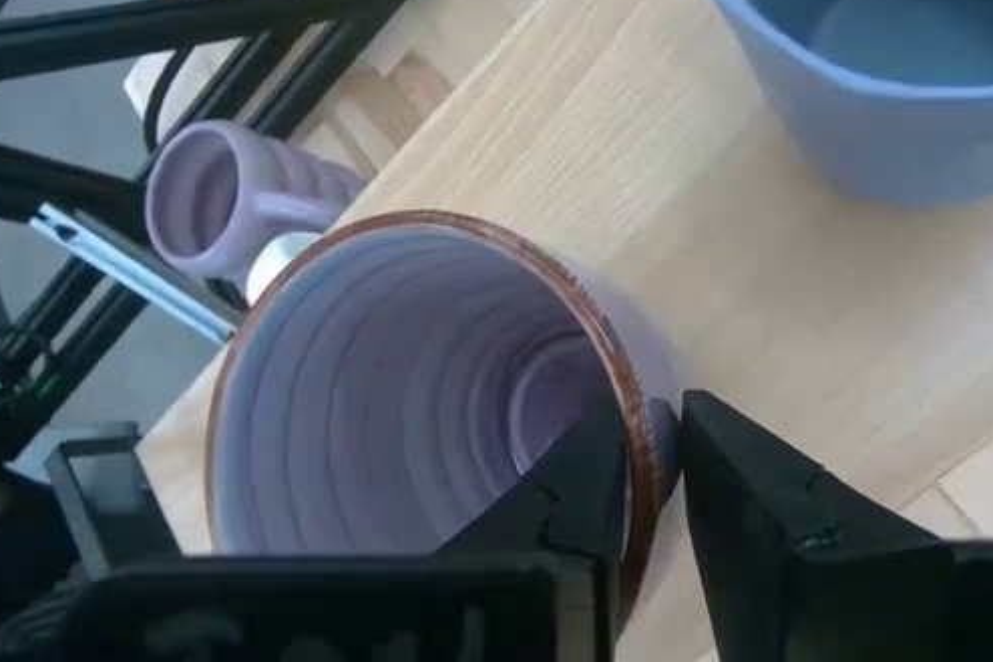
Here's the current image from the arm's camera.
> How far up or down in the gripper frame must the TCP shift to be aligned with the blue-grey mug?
5.9 centimeters up
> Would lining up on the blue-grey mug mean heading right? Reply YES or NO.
YES
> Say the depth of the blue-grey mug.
about 17.5 centimeters
